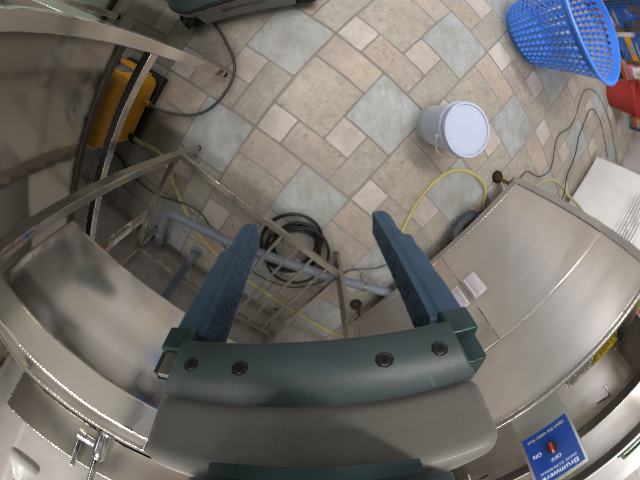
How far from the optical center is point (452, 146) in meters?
0.594

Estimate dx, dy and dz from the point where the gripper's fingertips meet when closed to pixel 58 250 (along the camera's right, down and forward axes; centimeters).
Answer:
(-41.0, 2.5, 5.1)

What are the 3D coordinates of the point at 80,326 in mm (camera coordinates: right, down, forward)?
(-324, 117, 195)

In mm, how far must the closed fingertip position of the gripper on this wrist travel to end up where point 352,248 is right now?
868

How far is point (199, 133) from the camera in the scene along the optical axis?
0.771 meters

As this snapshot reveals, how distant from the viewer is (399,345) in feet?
0.185

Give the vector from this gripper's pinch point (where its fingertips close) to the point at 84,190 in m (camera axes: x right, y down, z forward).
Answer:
(-0.439, -0.085, 0.124)

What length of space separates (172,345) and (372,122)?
0.880 m

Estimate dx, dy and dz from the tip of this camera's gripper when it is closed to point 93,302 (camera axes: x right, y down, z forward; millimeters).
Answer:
(-327, 100, 65)

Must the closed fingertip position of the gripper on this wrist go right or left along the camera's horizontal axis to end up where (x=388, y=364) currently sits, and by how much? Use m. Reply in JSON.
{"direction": "right", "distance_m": 0.020}

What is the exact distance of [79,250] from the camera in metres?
0.255

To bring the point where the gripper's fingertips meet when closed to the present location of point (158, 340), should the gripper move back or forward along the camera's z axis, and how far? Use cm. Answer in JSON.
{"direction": "forward", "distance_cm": 11.8}

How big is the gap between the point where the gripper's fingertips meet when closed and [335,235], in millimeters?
827

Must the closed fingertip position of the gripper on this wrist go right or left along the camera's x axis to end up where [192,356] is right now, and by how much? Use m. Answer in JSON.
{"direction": "left", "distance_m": 0.033}

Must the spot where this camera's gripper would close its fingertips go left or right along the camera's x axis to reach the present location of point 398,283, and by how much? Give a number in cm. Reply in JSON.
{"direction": "right", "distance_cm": 4.2}

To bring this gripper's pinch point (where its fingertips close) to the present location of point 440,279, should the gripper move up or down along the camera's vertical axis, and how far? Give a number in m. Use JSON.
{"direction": "down", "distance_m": 0.025}

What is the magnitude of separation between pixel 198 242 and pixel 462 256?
109.9 cm

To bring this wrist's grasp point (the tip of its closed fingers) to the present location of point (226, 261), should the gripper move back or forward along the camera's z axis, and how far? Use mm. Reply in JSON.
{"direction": "back", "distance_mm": 47}

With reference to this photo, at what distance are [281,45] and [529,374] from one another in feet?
4.017

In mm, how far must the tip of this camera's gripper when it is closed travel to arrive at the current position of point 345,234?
830
